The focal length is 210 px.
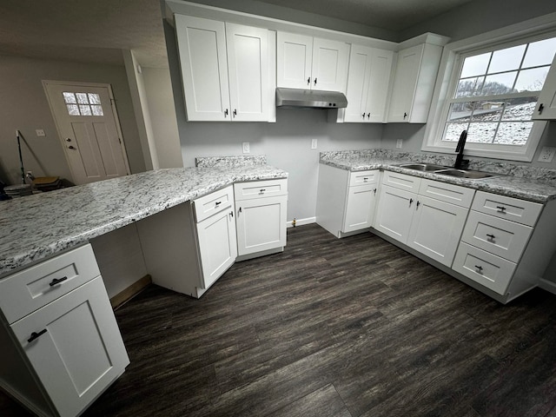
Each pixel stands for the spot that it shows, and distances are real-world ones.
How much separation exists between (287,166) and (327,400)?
7.43 ft

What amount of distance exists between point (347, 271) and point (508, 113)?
2173mm

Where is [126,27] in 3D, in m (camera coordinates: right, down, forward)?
(-1.79, -2.14, 2.48)

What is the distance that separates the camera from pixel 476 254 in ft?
5.81

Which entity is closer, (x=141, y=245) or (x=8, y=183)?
(x=141, y=245)

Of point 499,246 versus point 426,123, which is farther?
point 426,123

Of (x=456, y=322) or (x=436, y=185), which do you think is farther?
(x=436, y=185)

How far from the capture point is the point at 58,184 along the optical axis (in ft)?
13.1

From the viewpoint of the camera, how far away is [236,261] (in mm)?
2236

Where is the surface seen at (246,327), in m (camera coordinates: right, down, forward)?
(-0.23, 0.85, 1.51)

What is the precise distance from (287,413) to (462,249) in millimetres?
1896

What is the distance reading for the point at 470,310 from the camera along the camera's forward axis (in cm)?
165

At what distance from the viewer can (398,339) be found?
1.42 meters

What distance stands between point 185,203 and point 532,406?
2.24 metres

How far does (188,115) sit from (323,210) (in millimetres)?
1991

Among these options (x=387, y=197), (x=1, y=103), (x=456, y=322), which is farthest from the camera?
(x=1, y=103)

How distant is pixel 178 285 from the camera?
5.84ft

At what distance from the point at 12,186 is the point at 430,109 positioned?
642cm

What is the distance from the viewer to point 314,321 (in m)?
1.56

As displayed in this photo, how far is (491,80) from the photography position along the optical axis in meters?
2.12

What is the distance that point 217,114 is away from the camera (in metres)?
1.98

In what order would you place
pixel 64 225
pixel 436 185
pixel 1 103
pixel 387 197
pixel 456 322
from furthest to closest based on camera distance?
1. pixel 1 103
2. pixel 387 197
3. pixel 436 185
4. pixel 456 322
5. pixel 64 225

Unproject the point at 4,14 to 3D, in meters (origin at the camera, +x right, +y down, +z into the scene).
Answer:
(-2.91, -2.06, 2.24)
